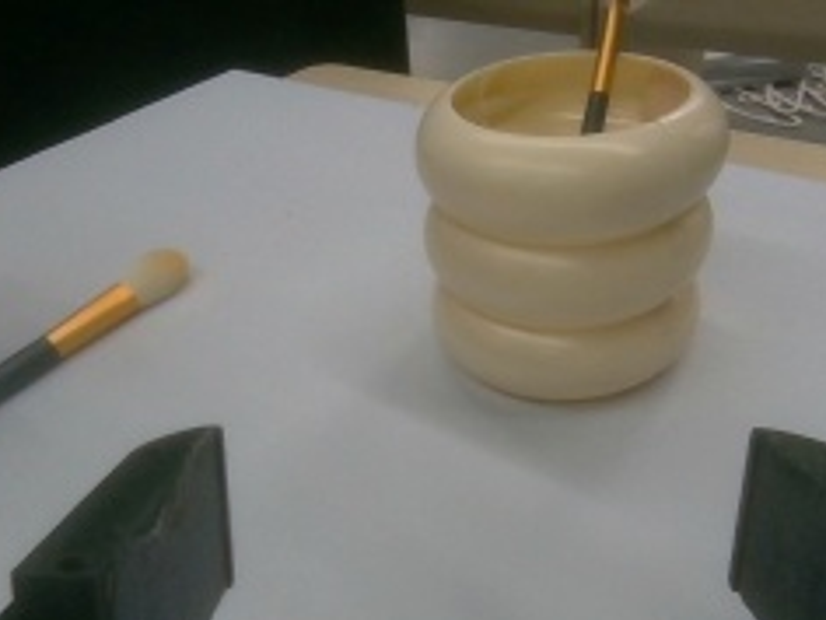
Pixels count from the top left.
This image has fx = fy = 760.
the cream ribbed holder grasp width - 9.6 cm
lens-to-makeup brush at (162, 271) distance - 36.8 cm
